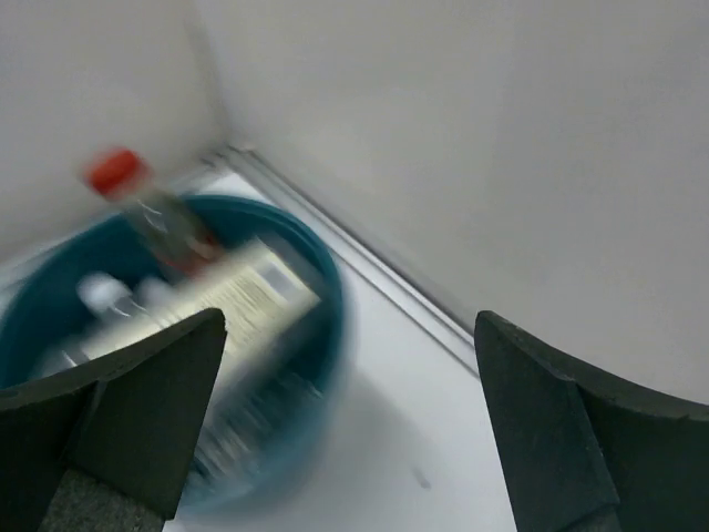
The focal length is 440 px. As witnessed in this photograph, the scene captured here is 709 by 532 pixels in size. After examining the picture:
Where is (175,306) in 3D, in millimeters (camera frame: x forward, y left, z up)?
(258, 112, -26)

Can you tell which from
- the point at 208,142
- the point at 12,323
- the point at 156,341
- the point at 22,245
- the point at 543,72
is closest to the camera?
the point at 156,341

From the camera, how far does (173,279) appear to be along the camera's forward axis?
1.306 ft

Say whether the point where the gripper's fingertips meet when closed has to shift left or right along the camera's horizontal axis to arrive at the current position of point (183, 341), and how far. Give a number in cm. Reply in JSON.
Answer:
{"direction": "left", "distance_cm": 4.3}

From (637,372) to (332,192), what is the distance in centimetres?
47.2

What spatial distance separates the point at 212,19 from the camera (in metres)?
0.66

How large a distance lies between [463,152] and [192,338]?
387 millimetres

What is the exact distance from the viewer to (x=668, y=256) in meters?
0.35

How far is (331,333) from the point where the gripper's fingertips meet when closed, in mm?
168

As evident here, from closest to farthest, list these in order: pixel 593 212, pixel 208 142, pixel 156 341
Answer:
pixel 156 341 → pixel 593 212 → pixel 208 142

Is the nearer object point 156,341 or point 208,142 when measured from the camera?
point 156,341

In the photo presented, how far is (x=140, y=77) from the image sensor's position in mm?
653

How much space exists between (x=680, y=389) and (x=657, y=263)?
0.14 metres

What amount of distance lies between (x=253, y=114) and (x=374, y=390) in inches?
19.67

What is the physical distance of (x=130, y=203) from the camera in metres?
0.31

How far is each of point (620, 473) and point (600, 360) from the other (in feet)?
1.54

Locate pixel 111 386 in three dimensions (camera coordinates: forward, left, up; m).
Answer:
(0.084, 0.050, -0.024)

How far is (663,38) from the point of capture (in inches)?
10.64

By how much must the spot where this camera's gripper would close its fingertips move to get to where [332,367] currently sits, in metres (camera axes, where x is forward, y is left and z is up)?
(0.131, 0.014, -0.048)

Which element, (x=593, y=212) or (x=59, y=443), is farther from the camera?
(x=593, y=212)

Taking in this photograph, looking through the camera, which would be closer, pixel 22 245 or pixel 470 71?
pixel 470 71

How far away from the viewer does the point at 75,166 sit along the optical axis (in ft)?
2.18

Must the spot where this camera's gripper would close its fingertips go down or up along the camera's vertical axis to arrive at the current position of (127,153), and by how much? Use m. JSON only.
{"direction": "up", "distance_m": 0.096}

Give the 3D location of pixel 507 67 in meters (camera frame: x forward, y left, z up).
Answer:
(0.361, -0.120, 0.164)

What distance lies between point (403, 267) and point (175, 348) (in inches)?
21.68

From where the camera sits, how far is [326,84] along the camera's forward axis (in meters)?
0.56

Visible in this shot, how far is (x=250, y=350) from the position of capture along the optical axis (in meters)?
0.27
